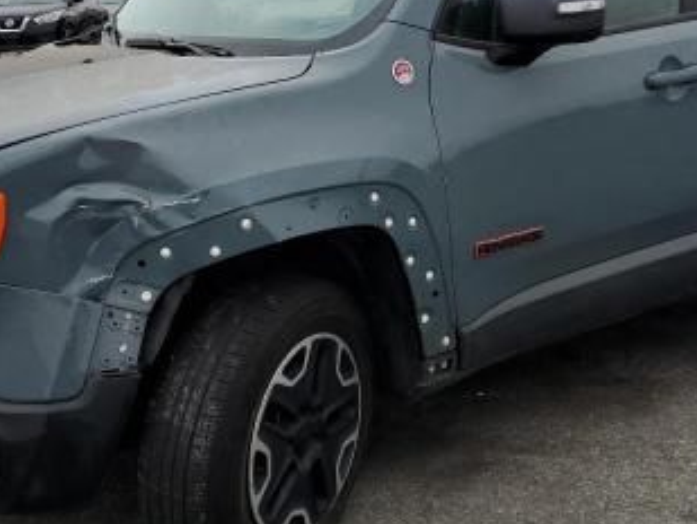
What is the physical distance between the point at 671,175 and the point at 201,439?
176cm

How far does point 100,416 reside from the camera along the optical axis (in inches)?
103

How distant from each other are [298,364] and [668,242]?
143 centimetres

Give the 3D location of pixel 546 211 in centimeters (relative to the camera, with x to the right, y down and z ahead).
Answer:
(55, -14, 338)

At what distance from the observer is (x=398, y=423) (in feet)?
13.1

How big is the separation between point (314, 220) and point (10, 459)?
2.81 ft

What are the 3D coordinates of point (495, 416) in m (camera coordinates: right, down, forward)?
(0.48, 0.51, 4.02)

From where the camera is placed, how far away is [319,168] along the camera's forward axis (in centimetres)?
286

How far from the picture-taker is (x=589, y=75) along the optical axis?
345 cm

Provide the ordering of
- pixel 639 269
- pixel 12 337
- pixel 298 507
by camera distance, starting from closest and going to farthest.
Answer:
pixel 12 337
pixel 298 507
pixel 639 269

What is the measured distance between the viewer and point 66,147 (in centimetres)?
258

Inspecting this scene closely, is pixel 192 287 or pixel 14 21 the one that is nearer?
pixel 192 287

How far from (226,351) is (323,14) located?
1035 mm

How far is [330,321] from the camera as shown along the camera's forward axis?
2.95 meters

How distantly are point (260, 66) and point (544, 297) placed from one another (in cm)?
105

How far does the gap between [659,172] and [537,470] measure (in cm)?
96

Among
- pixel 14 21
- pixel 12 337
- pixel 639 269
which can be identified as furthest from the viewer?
pixel 14 21

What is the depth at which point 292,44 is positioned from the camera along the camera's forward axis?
126 inches

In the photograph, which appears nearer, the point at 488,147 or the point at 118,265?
the point at 118,265

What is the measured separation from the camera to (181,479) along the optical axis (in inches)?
108

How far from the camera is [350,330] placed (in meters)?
3.02

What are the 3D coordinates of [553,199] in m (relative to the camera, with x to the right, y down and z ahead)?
(0.57, -0.17, 3.39)

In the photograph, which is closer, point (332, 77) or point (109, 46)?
point (332, 77)
